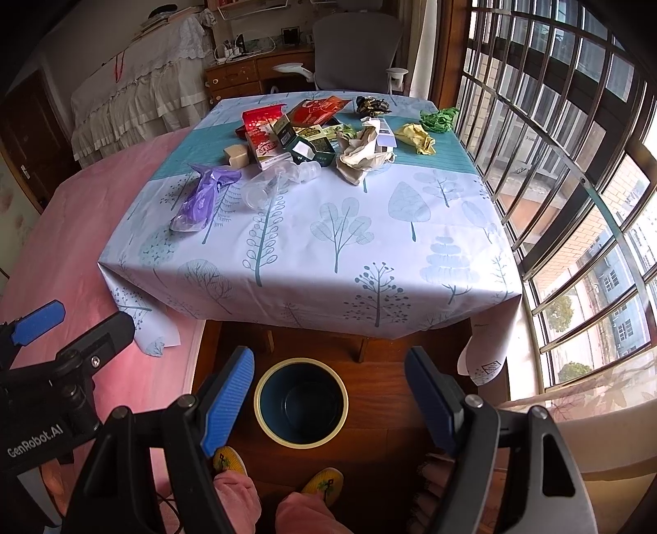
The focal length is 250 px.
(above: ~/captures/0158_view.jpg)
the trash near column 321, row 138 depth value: 36 centimeters
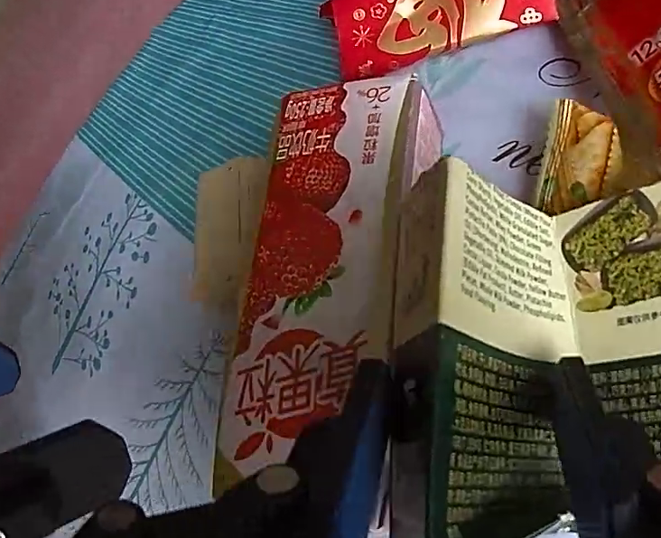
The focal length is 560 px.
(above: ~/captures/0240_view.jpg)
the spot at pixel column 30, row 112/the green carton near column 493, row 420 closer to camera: the green carton near column 493, row 420
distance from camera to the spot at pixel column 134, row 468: 22 centimeters
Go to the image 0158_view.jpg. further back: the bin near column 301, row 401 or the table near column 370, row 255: the bin
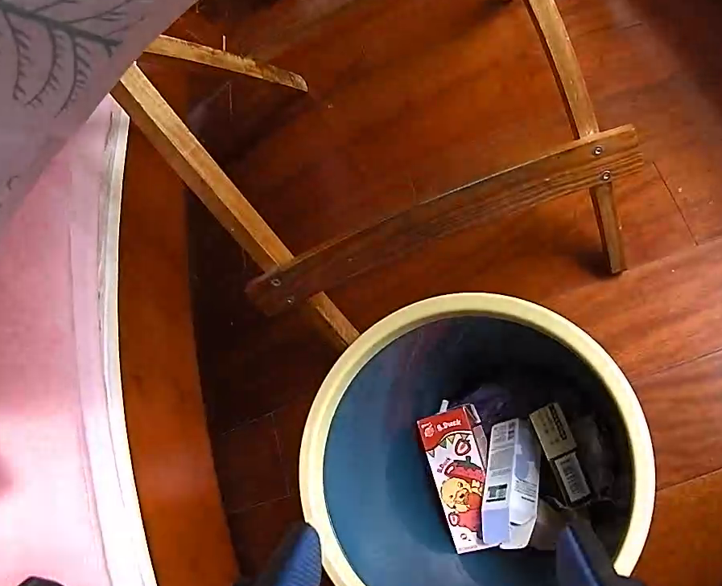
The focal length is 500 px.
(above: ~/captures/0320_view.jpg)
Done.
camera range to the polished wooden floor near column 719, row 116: 48 centimeters
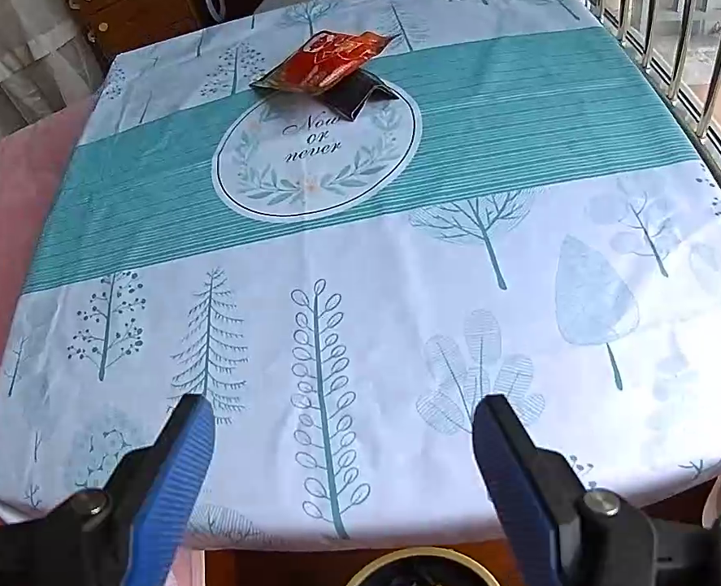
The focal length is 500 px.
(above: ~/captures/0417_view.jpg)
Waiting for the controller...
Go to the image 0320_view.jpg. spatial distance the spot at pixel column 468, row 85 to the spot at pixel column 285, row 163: 32 centimeters
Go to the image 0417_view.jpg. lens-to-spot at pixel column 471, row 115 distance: 42 centimeters
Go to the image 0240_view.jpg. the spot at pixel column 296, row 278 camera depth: 16 centimeters
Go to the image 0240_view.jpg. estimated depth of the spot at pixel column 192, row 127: 29 centimeters
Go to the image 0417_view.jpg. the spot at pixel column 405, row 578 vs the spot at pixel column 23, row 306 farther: the spot at pixel column 405, row 578
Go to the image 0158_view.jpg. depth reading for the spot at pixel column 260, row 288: 29 centimeters
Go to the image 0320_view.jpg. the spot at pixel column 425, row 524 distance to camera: 42 centimeters
